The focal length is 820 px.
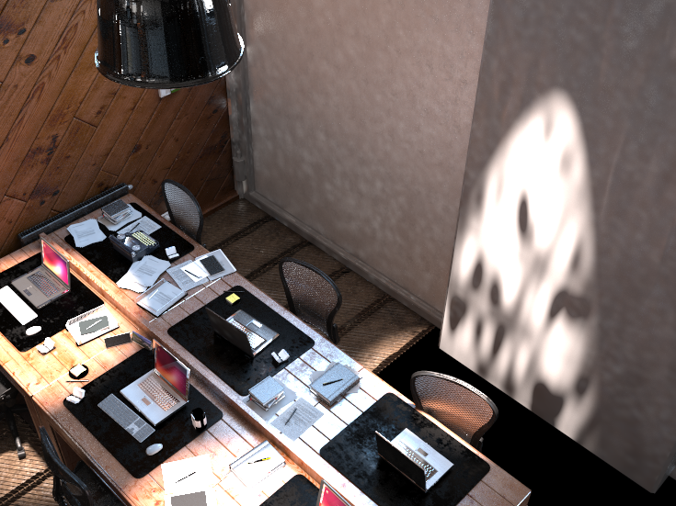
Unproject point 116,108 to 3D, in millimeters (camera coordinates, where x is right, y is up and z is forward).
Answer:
(-1789, 1165, 6593)

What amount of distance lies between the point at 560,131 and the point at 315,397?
2293 millimetres

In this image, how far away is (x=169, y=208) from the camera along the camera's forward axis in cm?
677

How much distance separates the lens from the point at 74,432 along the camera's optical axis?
5.14 meters

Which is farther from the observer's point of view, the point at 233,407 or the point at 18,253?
the point at 18,253

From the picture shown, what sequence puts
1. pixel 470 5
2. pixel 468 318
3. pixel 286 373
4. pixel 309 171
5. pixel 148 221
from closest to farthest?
pixel 470 5
pixel 286 373
pixel 468 318
pixel 148 221
pixel 309 171

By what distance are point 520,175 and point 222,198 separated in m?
3.71

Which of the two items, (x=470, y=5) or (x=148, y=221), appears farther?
(x=148, y=221)

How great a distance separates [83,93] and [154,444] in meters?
2.85

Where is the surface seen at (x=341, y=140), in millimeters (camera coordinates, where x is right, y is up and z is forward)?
(30, 923, 6714)

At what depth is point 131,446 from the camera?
199 inches

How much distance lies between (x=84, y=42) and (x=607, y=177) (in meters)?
3.89

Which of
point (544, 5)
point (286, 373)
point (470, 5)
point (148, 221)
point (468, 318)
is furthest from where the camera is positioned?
point (148, 221)

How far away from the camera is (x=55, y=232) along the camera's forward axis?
658 centimetres

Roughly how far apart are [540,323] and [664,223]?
1.33 m

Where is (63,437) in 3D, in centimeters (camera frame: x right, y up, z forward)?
(-177, -119, 526)

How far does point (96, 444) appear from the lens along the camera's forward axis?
5.07m

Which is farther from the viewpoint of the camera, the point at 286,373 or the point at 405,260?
the point at 405,260

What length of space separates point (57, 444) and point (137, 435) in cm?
82

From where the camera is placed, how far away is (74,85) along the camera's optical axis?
6.20m

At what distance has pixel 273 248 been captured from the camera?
7.62 metres

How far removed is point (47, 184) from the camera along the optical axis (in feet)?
21.2

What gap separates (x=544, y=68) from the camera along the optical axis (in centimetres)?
457
